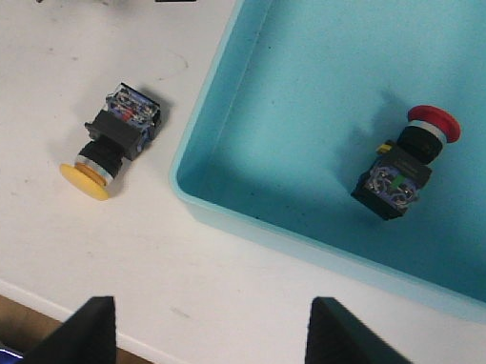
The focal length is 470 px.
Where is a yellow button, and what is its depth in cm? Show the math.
Pixel: (82, 181)
Edge pixels: (60, 167), (106, 198)
Apparent size = √((106 - 60)² + (198 - 167)²) = 55 px
Real size ≈ 3.7 cm
Depth = focal length · real size / apparent size = 470 · 3.7 / 55 = 31.6 cm
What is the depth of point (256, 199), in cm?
34.1
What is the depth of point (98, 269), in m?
0.331
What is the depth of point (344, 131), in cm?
35.3
